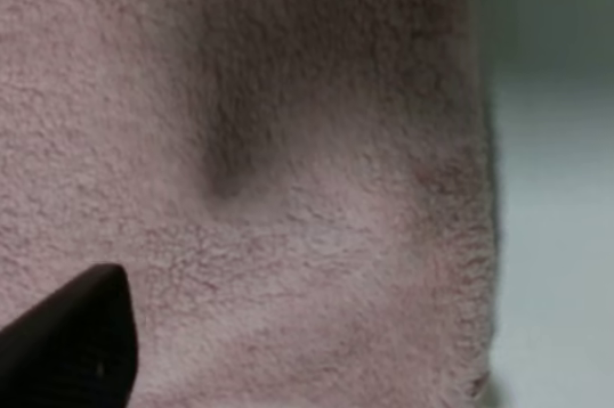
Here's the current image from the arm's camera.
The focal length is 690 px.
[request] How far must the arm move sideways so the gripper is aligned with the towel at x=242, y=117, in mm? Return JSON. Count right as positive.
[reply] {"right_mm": -31}
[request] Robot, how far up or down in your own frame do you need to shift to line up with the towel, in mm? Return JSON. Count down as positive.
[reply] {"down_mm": -22}
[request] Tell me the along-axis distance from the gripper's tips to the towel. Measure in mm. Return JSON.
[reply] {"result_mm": 38}
